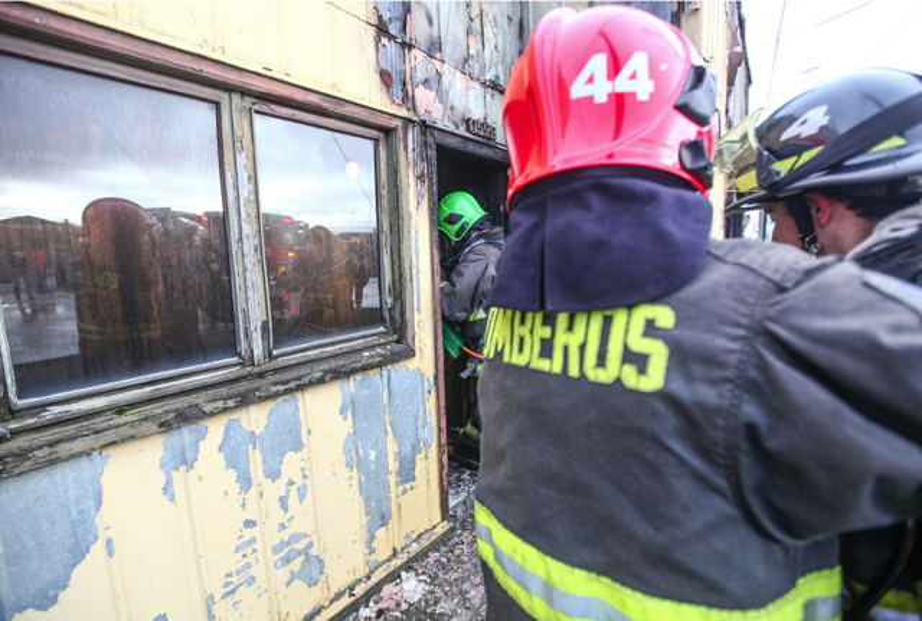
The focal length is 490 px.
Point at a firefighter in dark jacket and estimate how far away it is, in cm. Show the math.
Pixel: (467, 293)
Endpoints: (464, 192), (473, 460)
Apparent size = √((473 − 464)² + (460 − 192)²) = 268 px
Physical size ≈ 168.3 cm
Distance = focal length × physical size / apparent size = 490 × 168.3 / 268 = 307.7 cm
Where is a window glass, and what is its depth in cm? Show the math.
Pixel: (319, 229)
Endpoints: (307, 126), (327, 336)
Apparent size = √((327 − 307)² + (336 − 126)²) = 211 px
Physical size ≈ 86.3 cm
Distance = focal length × physical size / apparent size = 490 × 86.3 / 211 = 200.4 cm
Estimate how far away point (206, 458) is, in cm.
164.7
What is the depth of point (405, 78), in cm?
219.4
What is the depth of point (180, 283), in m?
1.657
